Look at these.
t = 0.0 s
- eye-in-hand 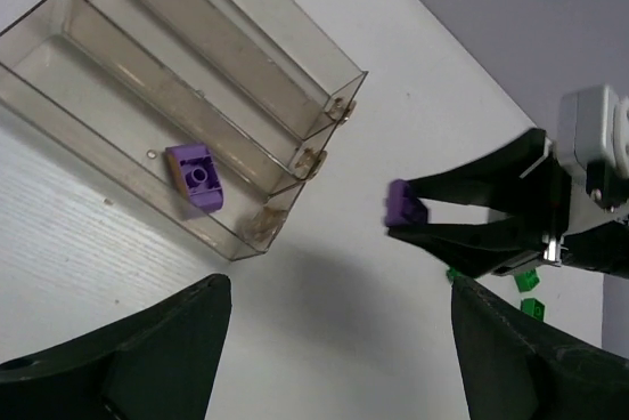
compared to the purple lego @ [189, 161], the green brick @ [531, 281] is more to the right in this shot.
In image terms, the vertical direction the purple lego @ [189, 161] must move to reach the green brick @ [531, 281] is down.
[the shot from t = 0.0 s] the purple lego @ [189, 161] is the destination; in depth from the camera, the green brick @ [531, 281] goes closer
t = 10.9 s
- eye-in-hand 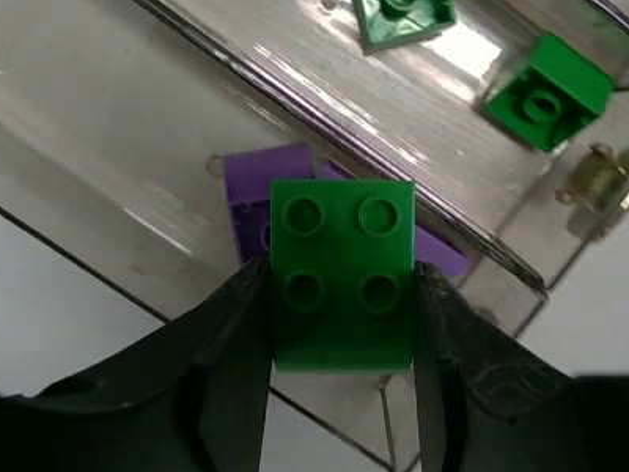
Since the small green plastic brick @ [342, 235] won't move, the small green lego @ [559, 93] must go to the left in the image to meet it.
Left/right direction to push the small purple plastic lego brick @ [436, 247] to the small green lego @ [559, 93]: right.
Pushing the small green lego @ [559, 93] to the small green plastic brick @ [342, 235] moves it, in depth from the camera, closer
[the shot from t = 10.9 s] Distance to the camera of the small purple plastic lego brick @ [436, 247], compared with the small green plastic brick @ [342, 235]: farther.
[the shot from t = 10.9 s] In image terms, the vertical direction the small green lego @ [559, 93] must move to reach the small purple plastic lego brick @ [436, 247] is down.
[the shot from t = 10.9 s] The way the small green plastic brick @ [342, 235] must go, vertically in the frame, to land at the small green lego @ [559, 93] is up.
